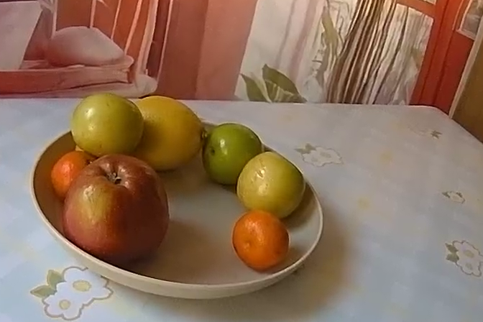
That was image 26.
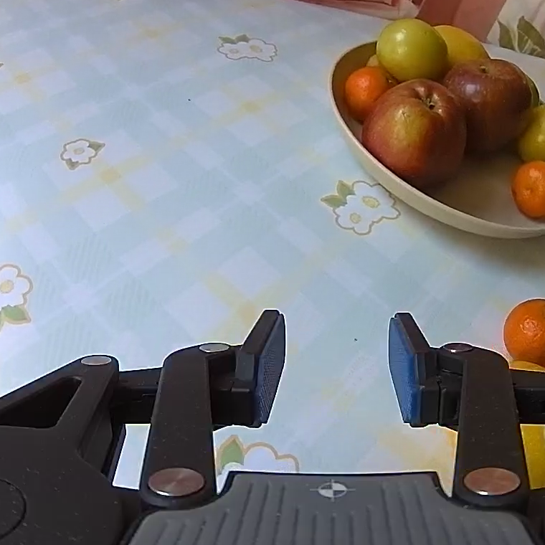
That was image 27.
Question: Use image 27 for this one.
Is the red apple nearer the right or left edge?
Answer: right

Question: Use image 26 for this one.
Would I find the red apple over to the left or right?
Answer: left

